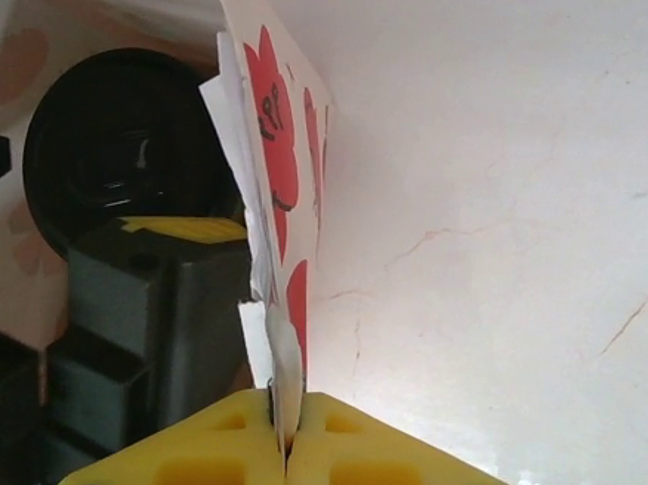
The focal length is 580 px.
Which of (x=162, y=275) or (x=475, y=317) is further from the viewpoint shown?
(x=475, y=317)

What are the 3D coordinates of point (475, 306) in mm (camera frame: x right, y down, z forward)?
(78, 33, 312)

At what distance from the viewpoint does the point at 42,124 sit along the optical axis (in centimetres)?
21.0

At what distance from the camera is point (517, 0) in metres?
0.30

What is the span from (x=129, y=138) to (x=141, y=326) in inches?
4.63

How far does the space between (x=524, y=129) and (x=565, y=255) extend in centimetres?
6.7

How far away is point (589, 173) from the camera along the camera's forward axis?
29.8 cm

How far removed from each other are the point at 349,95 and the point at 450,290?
11.7 centimetres

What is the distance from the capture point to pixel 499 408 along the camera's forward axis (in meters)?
0.31

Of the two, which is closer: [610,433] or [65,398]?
[65,398]

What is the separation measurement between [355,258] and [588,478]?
16.1 centimetres

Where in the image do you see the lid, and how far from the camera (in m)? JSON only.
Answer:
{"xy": [126, 144], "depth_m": 0.210}

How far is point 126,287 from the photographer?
0.11 m

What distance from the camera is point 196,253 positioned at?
120 mm

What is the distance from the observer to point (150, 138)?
21.0 centimetres

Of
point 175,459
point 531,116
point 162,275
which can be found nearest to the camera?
point 175,459

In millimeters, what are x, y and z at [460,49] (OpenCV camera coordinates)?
(71, -101, 304)

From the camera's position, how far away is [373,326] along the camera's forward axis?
1.054ft
